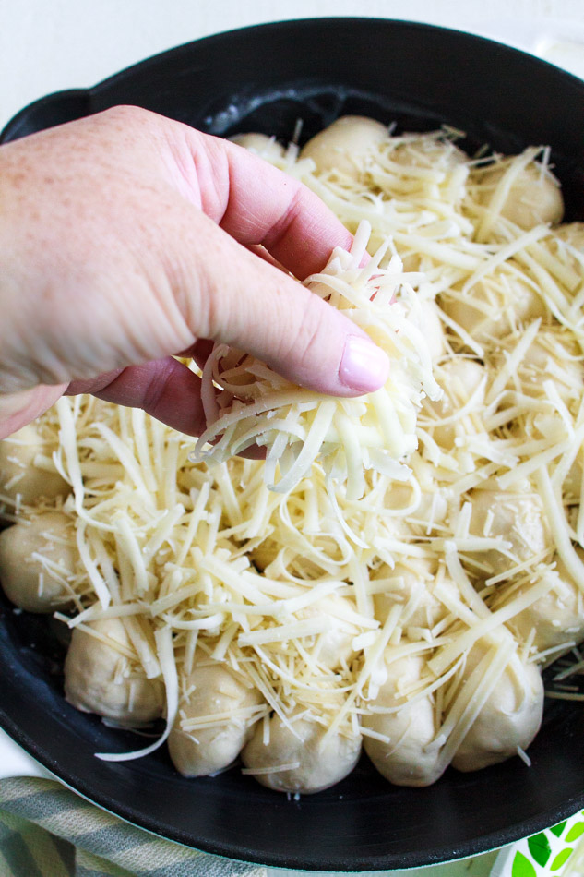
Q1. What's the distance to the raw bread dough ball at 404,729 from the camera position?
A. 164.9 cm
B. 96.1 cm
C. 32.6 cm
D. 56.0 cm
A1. C

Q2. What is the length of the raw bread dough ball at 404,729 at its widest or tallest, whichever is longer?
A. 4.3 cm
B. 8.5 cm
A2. A

